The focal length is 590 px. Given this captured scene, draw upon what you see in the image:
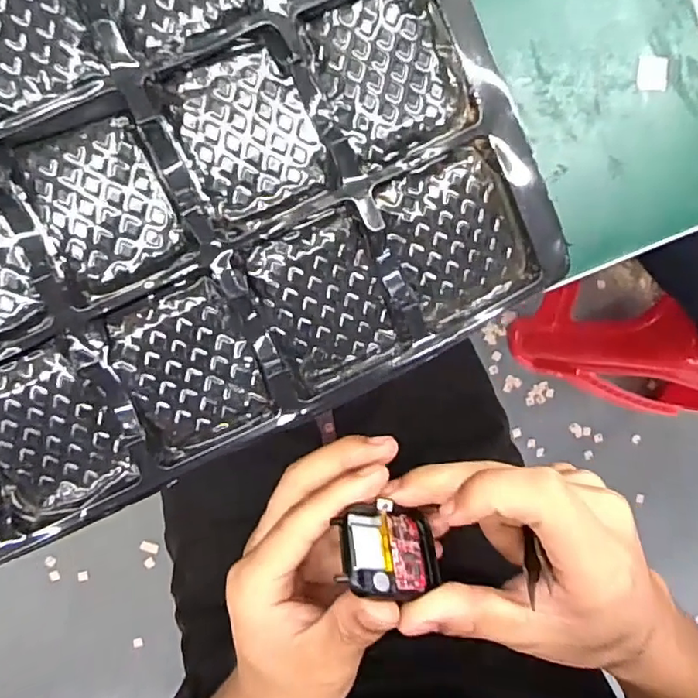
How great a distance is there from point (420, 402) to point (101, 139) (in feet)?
1.499

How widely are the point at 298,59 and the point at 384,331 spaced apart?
9.1 cm

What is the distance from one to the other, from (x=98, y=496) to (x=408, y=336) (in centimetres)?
11.8

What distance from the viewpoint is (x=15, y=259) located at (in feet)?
0.598

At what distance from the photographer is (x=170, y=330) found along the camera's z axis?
7.54 inches

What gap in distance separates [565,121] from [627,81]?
39mm

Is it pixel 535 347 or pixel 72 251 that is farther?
pixel 535 347

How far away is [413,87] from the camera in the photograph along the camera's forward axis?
0.632 feet

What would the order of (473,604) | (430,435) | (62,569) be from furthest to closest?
(62,569), (430,435), (473,604)

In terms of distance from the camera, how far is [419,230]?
19.9 cm

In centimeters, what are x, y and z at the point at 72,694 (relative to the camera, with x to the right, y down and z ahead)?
(-47.5, 59.4, 100.8)

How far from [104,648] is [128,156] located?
1069 millimetres

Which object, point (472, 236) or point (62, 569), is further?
point (62, 569)

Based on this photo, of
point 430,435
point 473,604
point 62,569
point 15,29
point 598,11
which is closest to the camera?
point 15,29

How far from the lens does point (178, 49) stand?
179mm

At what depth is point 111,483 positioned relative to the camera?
0.195 metres

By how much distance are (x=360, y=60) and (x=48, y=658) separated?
1.151 meters

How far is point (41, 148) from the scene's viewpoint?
17.7 centimetres

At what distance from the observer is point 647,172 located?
0.312 m

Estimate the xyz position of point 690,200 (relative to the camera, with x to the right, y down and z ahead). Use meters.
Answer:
(0.184, -0.080, 0.316)

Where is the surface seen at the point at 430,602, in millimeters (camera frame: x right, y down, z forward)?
(32, 99, 230)

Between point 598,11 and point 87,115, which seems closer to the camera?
point 87,115

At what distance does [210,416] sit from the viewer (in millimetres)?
197
